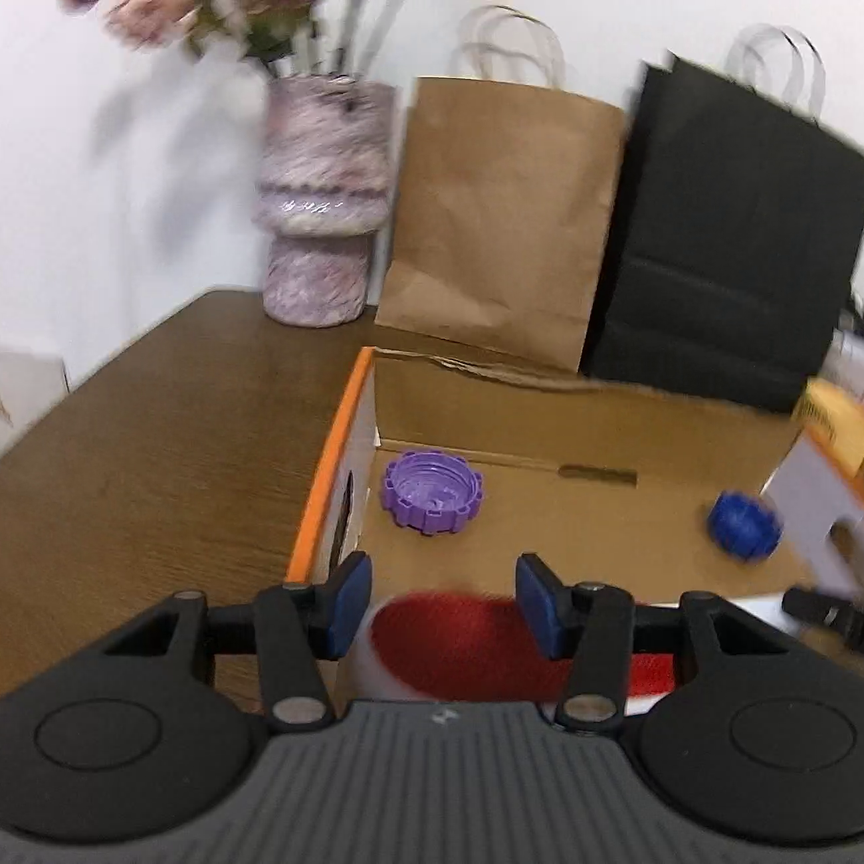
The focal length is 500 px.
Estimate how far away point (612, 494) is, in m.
0.309
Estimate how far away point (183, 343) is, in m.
0.397
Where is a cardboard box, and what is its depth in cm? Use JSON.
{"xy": [330, 466], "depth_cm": 18.4}
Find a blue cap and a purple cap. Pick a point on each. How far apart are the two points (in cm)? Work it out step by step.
Blue cap: pixel (744, 526), depth: about 27.0 cm
Purple cap: pixel (431, 492), depth: about 25.6 cm
Gap in the image plane: about 19.7 cm
Depth gap = 27.0 - 25.6 = 1.4 cm
Straight-line distance = sqrt(gap in the image plane^2 + depth gap^2) = sqrt(19.7^2 + 1.4^2) = 19.7 cm
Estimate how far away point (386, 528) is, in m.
0.256
